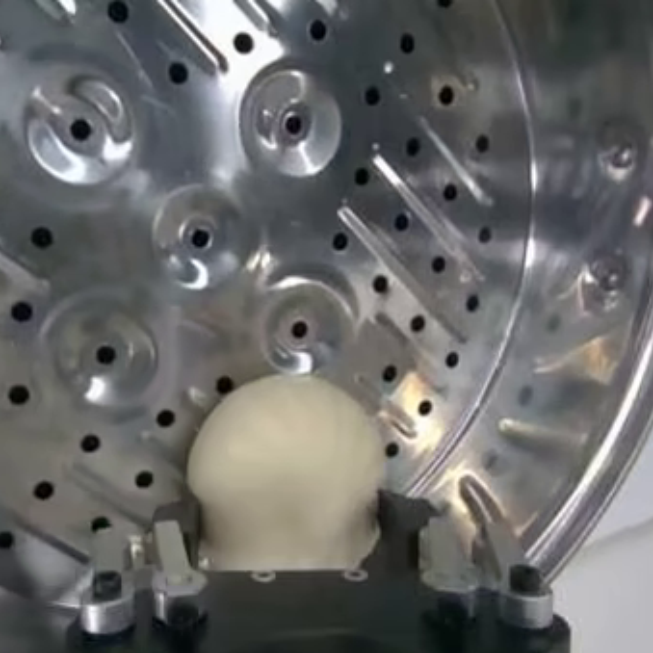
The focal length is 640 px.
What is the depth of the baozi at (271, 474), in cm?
23.7
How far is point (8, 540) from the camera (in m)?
0.227
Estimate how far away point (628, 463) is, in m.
0.214
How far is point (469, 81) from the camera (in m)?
0.242
